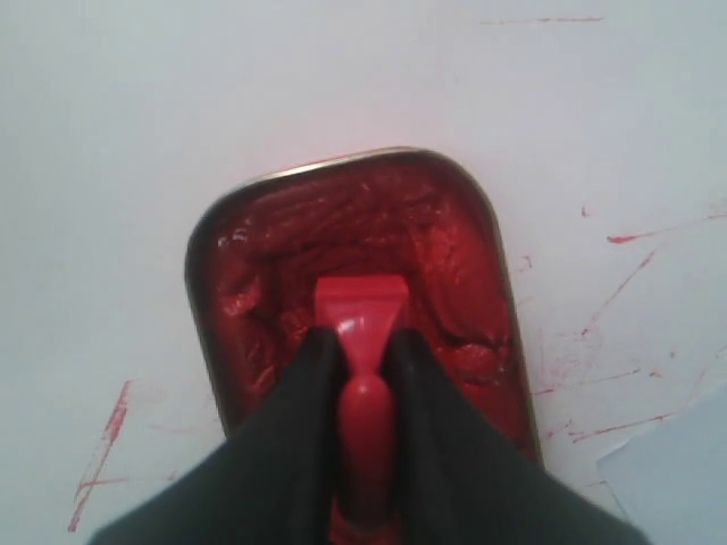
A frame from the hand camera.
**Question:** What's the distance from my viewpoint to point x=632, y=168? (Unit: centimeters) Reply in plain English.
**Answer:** The depth of point x=632, y=168 is 17.3 cm.

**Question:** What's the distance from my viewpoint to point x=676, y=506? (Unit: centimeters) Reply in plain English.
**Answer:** The depth of point x=676, y=506 is 18.3 cm.

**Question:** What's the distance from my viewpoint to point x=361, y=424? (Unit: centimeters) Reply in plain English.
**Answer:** The depth of point x=361, y=424 is 9.9 cm.

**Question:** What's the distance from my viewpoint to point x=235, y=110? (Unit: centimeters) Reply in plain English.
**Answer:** The depth of point x=235, y=110 is 16.6 cm.

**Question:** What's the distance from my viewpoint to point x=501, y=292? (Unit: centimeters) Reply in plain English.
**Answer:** The depth of point x=501, y=292 is 15.1 cm.

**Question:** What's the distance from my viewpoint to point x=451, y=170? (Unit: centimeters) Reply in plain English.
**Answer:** The depth of point x=451, y=170 is 14.6 cm.

